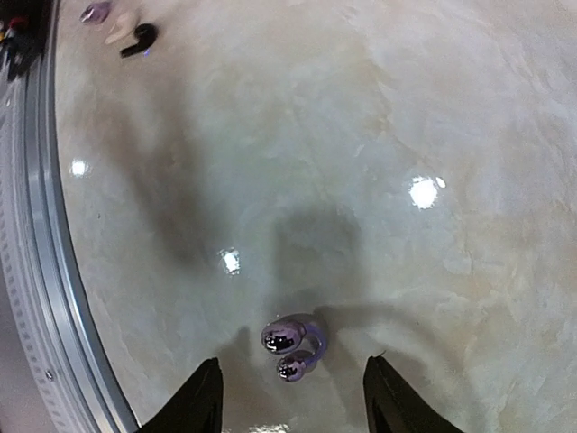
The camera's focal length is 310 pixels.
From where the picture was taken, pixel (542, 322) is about 10.2 centimeters away.
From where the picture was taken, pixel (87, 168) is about 17.3 centimeters away.
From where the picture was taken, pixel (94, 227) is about 16.9 centimeters away.
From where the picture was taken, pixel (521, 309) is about 10.5 centimeters away.
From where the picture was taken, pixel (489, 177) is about 11.2 centimeters away.
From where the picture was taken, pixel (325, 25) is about 13.3 centimeters away.
